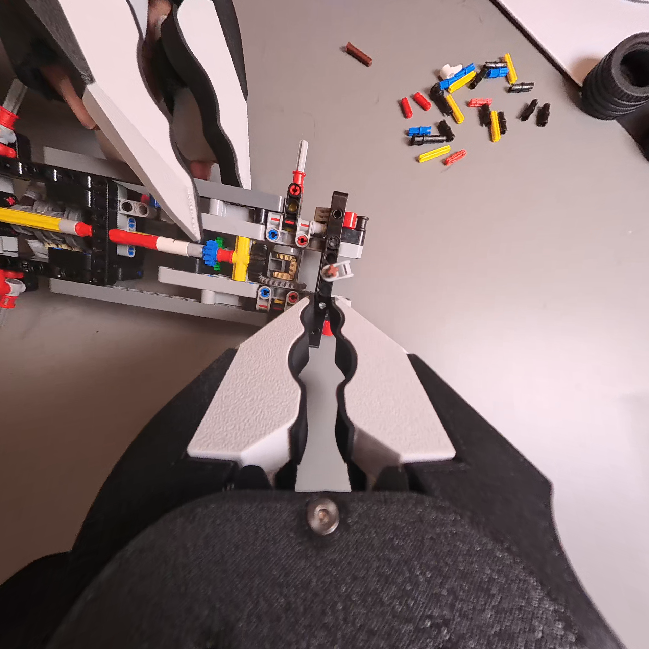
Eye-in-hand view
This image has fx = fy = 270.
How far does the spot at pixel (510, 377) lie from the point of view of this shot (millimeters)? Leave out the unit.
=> 176
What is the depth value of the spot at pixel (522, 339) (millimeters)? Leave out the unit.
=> 179
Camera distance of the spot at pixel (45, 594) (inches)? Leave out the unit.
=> 5.9
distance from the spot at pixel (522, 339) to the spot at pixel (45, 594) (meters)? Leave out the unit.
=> 0.318
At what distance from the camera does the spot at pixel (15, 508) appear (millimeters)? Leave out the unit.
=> 173
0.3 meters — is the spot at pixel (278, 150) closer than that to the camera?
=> Yes
